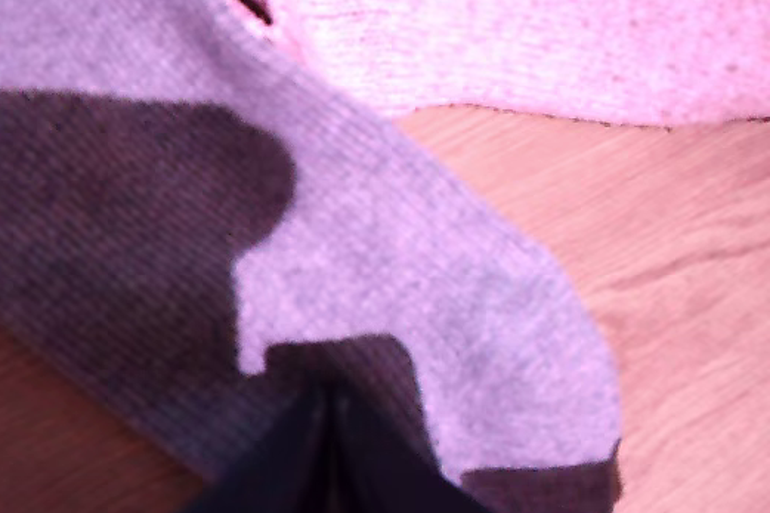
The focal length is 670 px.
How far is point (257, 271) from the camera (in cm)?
13.2
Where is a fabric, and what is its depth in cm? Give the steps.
Pixel: (200, 228)
Opposite edges: (96, 395), (361, 105)
Size in pixels = sqrt((361 - 96)^2 + (395 - 105)^2) = 393 px
Physical size ≈ 7.7 cm
Depth = focal length * physical size / size in pixels = 670 * 7.7 / 393 = 13.1 cm
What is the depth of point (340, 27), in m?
0.146
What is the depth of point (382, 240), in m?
0.136
